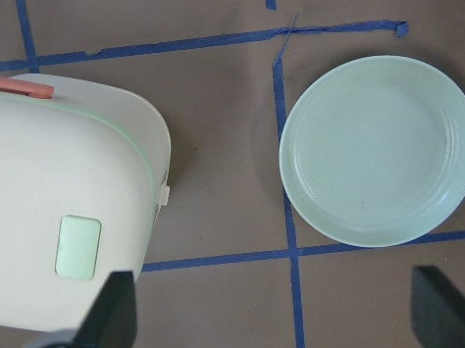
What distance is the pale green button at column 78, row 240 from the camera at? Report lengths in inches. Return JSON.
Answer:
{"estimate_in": 11.7}
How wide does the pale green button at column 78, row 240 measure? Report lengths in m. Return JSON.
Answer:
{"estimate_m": 0.025}
